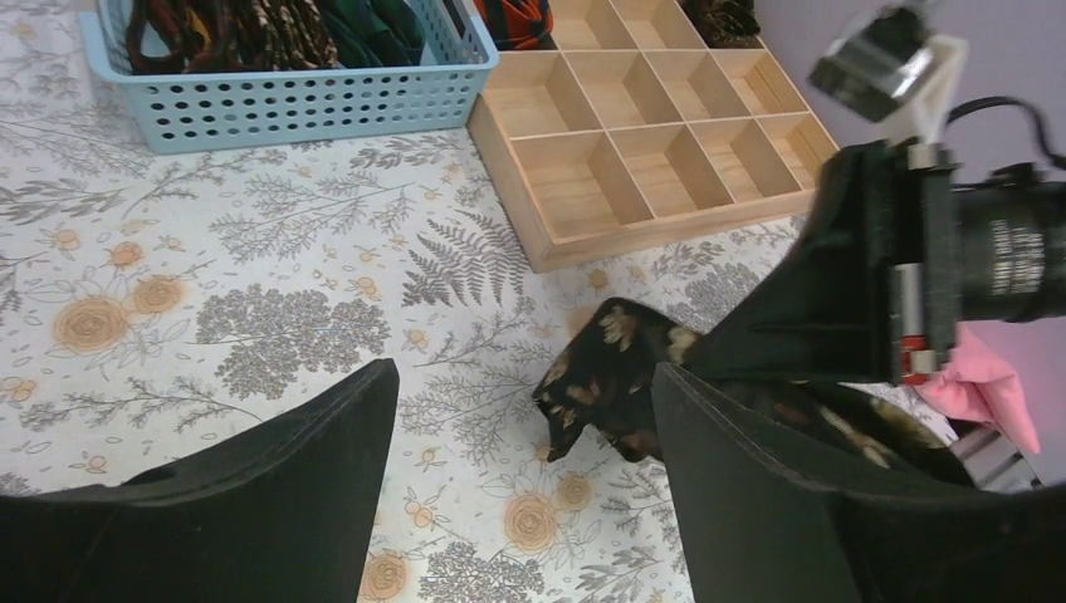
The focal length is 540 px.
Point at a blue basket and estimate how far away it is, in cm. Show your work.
Position in the image: (201, 112)
Edges: (99, 77), (487, 77)
Size in pixels = 487 - 99 = 388 px
True size: about 27.9 cm
Depth = focal length * true size / size in pixels = 540 * 27.9 / 388 = 38.8 cm
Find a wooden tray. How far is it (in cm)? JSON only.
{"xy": [653, 141], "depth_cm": 58.4}
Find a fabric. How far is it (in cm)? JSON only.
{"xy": [974, 392], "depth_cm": 57.3}
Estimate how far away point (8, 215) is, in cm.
36.7
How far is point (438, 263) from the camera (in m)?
0.46
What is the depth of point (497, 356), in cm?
44.3
